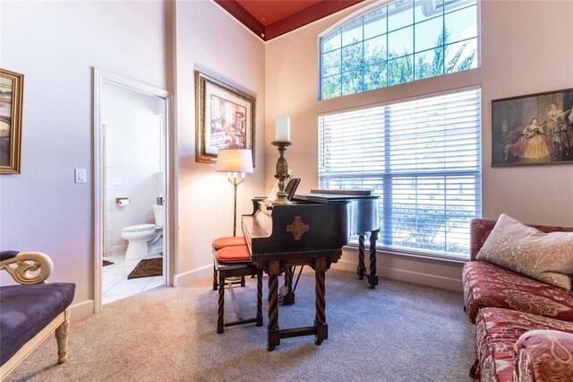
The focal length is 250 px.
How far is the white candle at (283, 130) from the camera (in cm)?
170.6
